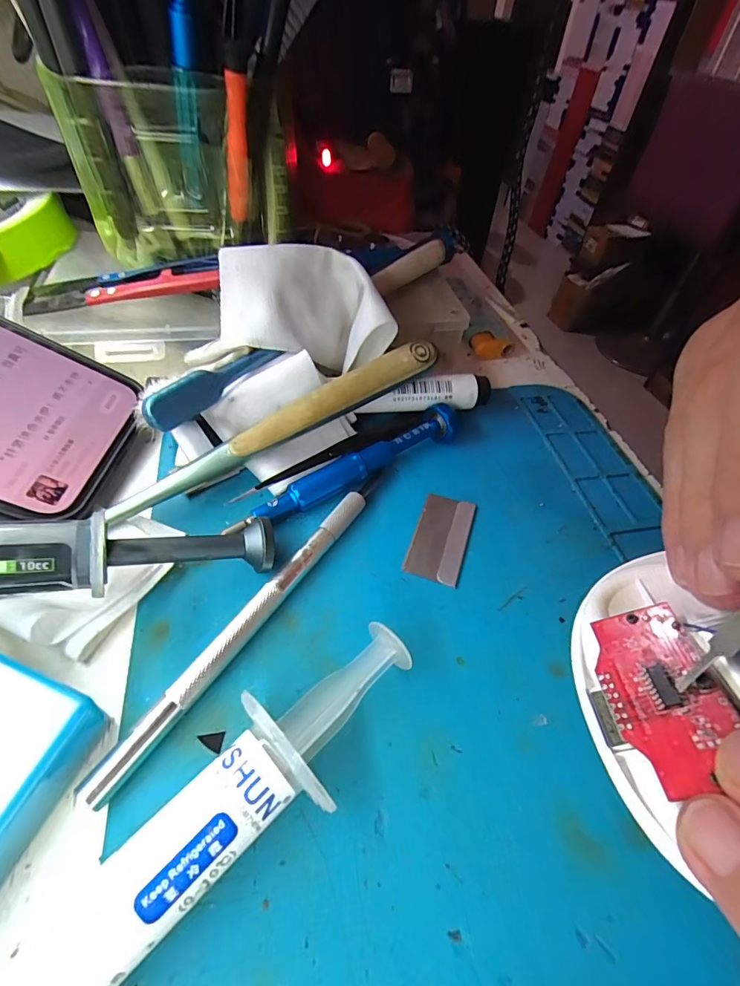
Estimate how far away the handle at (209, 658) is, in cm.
13.3
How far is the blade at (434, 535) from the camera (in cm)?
16.3
